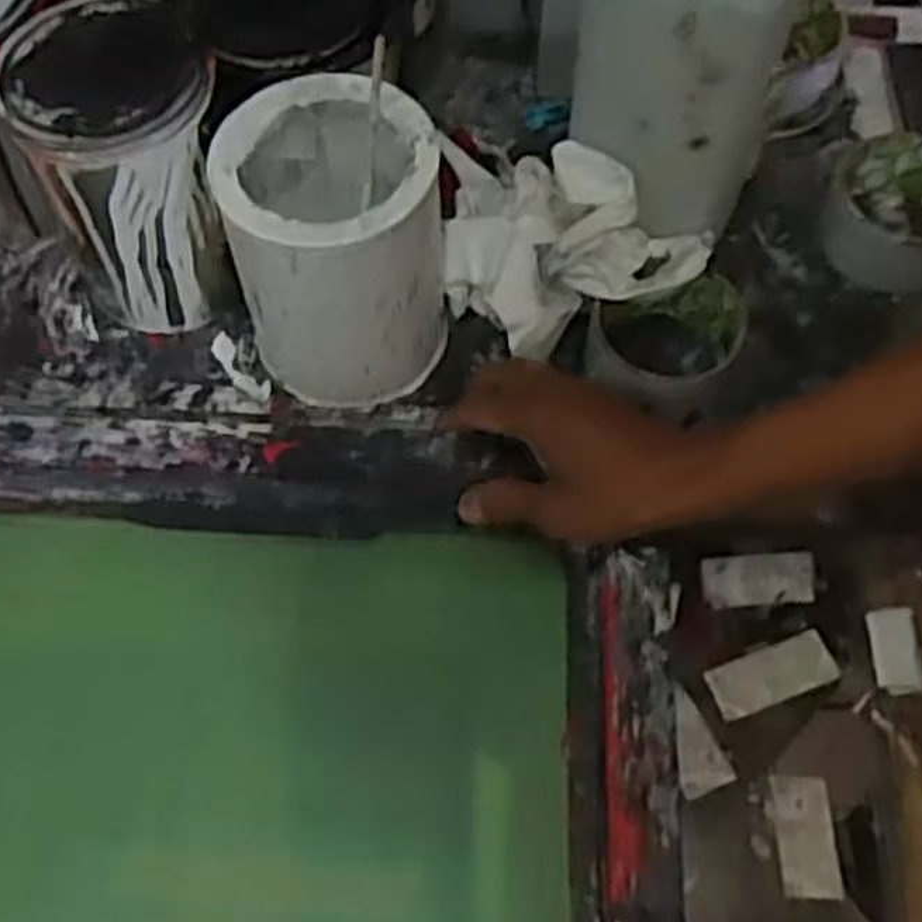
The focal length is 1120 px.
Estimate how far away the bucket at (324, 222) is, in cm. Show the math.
Endpoints: (324, 73), (326, 409)
True span: about 18.1 cm
Span in the image = sqrt((326 - 324)^2 + (409 - 73)^2) = 336 px
Distance from the camera = focal length * true span / span in the image = 1120 * 18.1 / 336 = 60.3 cm
